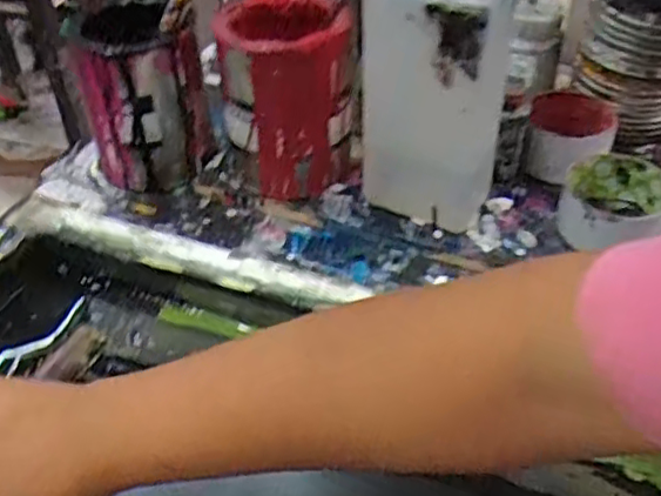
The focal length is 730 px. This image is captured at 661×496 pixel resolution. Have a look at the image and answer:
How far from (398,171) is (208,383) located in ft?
0.97

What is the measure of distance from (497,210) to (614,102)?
149 millimetres

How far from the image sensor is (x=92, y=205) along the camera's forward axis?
655 millimetres

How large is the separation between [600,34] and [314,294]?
349 mm

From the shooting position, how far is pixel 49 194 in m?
0.67

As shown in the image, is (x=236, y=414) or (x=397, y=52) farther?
(x=397, y=52)

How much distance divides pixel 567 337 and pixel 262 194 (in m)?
0.39

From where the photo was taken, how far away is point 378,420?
31.6cm

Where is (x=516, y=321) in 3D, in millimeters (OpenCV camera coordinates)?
(74, 29, 291)

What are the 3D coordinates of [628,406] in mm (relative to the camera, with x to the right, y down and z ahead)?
(109, 58, 267)

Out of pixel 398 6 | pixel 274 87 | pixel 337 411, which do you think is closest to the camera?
pixel 337 411

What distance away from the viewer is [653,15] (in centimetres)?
58.7

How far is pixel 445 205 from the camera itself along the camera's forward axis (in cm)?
58.5

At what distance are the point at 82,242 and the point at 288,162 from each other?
0.17m

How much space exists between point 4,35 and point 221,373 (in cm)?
185.7

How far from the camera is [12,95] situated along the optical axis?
6.393 ft

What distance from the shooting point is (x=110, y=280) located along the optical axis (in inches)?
22.26

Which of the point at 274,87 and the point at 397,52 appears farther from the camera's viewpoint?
the point at 274,87

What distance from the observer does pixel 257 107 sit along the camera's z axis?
57.7 cm

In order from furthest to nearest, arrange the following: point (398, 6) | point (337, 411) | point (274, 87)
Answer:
point (274, 87) > point (398, 6) > point (337, 411)

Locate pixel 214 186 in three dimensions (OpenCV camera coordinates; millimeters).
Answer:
(-104, -55, 658)

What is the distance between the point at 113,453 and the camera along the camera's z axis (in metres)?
0.35

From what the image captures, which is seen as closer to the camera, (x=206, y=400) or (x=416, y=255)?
(x=206, y=400)
